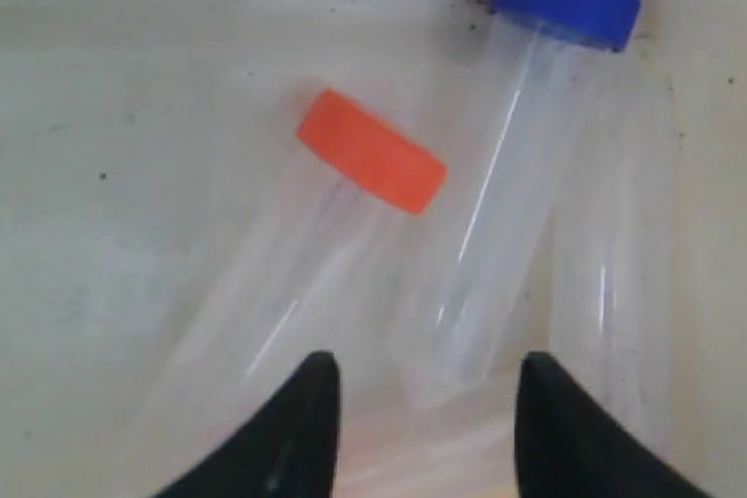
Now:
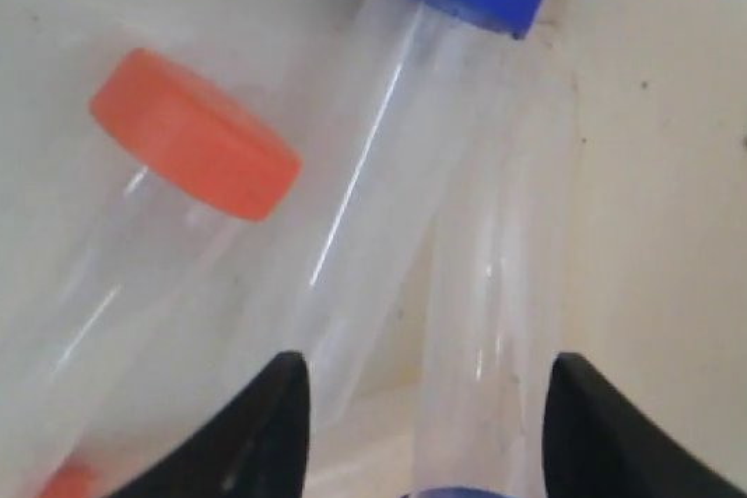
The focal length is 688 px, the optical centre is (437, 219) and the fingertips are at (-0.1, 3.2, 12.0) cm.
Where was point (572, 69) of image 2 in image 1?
[668, 73]
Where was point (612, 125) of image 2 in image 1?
[705, 119]
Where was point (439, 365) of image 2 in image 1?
[563, 340]
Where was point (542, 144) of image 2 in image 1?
[645, 142]
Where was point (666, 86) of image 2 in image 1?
out of view
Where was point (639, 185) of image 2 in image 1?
[733, 169]
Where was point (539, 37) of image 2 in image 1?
[637, 49]
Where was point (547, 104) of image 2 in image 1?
[646, 107]
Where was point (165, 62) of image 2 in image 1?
[346, 96]
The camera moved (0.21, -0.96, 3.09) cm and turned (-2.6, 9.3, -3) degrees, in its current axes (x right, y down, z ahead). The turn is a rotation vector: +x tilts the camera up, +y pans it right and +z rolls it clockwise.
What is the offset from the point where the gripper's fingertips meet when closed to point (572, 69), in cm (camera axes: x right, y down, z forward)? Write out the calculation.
In image 1: (668, 73)
Lens distortion: small, but the shift is too small to rely on once the turn is undone
Estimated depth ≈ 15.3 cm
Right of the camera = (x − centre x) × depth ÷ focal length = (572 − 437) × 15.3 ÷ 688 = 3.0 cm
Down from the camera = (y − centre y) × depth ÷ focal length = (69 − 219) × 15.3 ÷ 688 = -3.3 cm
Offset = (right, down, depth) − fingertips = (3.0, -3.3, 15.3) − (-0.1, 3.2, 12.0) = (3.1, -6.5, 3.3) cm
Would the fingertips close on that exact spot? no
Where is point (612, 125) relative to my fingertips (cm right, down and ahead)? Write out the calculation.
In image 1: (705, 119)
Lens distortion: small
Without the rotation = (705, 119) rotated by (2.6, -9.3, 3) degrees = (590, 103)
Parallax in x = 590 − 612 = -22 px
Pixels from centre = 590 − 437 = 153 px
Depth = (focal length × move right − pixels from centre × move ahead) ÷ parallax = (688 × 0.21 − 153 × 3.09) ÷ (-22) = (144.48 − 472.77) ÷ (-22) = -328.29 ÷ (-22) = 14.9 cm
Right of the camera = (x − centre x) × depth ÷ focal length = (612 − 437) × 14.9 ÷ 688 = 3.8 cm
Down from the camera = (y − centre y) × depth ÷ focal length = (125 − 219) × 14.9 ÷ 688 = -2.0 cm
Offset = (right, down, depth) − fingertips = (3.8, -2.0, 14.9) − (-0.1, 3.2, 12.0) = (3.9, -5.2, 2.9) cm
Would the fingertips close on that exact spot? no
